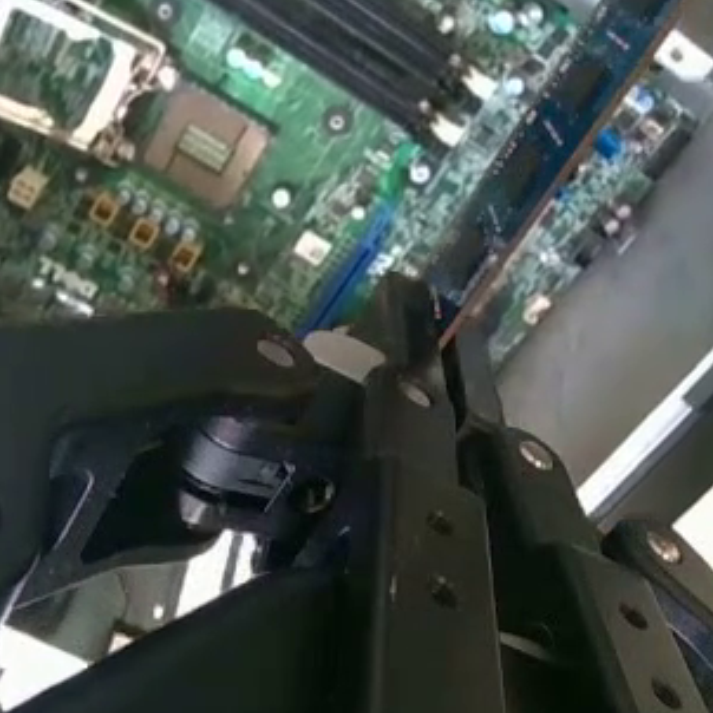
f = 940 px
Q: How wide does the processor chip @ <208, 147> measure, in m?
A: I'd say 0.040 m.
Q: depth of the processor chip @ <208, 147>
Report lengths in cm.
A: Looks like 37.0 cm.
